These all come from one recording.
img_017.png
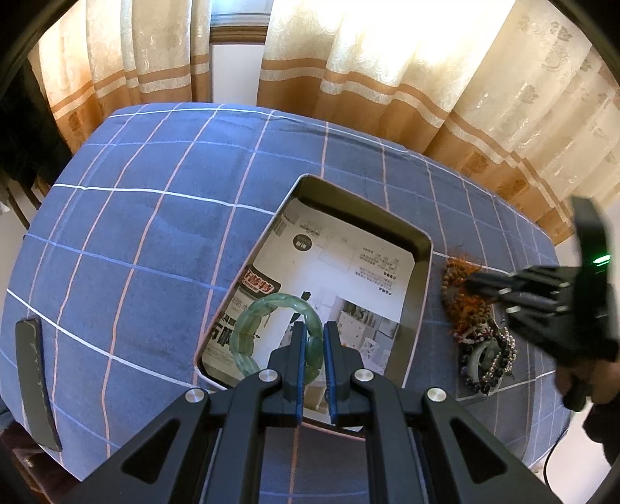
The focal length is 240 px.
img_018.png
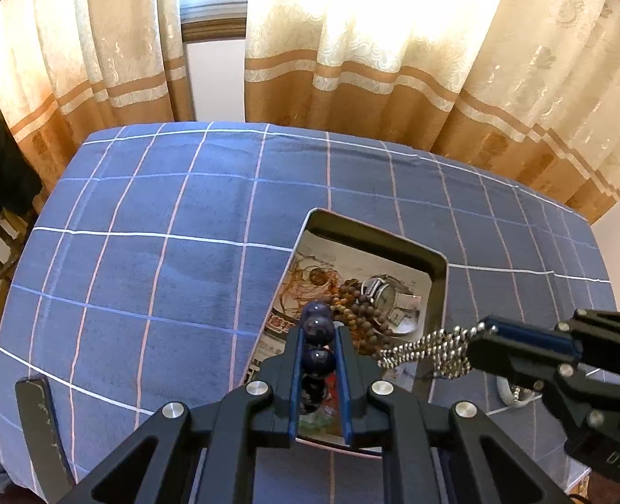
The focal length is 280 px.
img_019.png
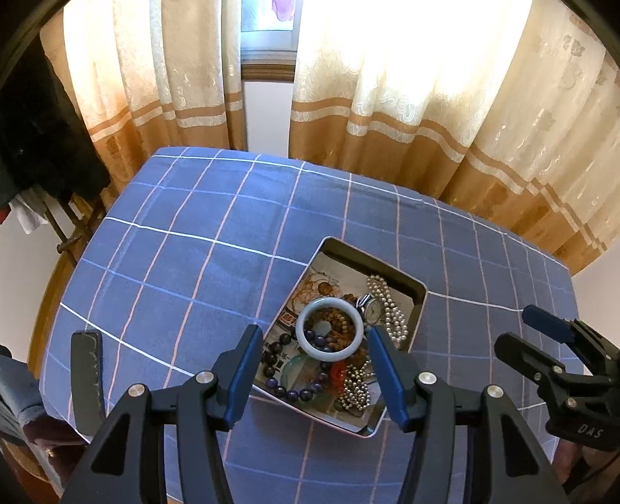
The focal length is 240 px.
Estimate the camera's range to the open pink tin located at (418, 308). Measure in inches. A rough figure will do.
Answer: From the viewpoint of this photo, the open pink tin located at (418, 308) is 11 inches away.
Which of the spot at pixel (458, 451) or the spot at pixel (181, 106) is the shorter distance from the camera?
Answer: For the spot at pixel (458, 451) versus the spot at pixel (181, 106), closer to the camera is the spot at pixel (458, 451).
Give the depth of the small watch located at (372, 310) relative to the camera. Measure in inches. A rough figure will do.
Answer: The estimated depth of the small watch located at (372, 310) from the camera is 11 inches.
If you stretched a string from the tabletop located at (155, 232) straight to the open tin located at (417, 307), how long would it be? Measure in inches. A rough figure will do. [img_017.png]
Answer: Between the tabletop located at (155, 232) and the open tin located at (417, 307), the distance is 10 inches.
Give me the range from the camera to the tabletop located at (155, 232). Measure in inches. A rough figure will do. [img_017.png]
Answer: The distance from the camera to the tabletop located at (155, 232) comes out to 8 inches.
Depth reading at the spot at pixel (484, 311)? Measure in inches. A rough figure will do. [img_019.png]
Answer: From the lens, the spot at pixel (484, 311) is about 12 inches away.
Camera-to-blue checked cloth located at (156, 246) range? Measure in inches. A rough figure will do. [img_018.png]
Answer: The z-distance from the camera to the blue checked cloth located at (156, 246) is 11 inches.
